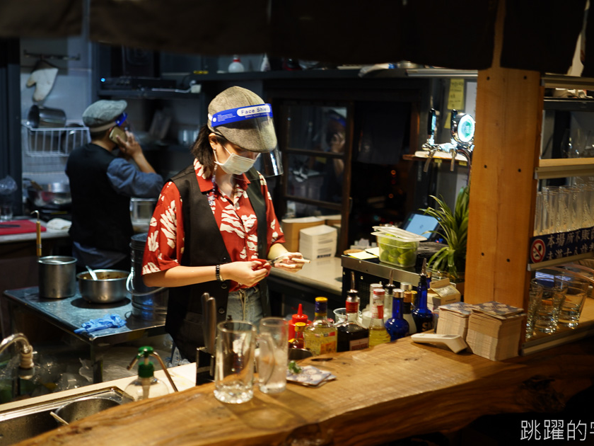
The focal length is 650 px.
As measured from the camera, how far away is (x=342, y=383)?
194cm

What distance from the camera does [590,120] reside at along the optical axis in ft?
12.2

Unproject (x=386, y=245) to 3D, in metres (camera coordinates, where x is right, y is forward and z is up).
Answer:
(0.40, 2.89, -0.10)

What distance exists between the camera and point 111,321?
128 inches

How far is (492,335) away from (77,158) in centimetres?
322

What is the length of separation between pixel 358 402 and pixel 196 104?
4841 mm

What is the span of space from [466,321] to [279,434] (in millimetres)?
911

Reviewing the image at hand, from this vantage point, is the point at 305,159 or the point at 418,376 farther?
the point at 305,159

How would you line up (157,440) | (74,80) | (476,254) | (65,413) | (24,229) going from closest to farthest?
(157,440)
(65,413)
(476,254)
(24,229)
(74,80)

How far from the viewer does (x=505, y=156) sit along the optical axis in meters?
2.25

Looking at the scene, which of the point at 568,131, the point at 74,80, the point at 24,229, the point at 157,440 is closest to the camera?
the point at 157,440

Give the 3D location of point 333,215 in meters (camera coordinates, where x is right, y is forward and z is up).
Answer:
(0.28, 4.95, 0.06)

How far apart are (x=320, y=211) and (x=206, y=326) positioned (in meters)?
3.20

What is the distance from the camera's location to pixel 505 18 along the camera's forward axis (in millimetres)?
1963

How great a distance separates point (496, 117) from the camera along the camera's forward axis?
2.27 m

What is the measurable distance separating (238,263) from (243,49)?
1207 millimetres

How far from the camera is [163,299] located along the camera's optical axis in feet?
11.6

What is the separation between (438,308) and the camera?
2.42m

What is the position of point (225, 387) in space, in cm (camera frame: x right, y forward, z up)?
(-20, 179, -45)

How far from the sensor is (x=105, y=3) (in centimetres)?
130

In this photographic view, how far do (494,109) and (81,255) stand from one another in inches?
128

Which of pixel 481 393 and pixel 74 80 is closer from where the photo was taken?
pixel 481 393

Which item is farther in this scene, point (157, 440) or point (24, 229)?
point (24, 229)
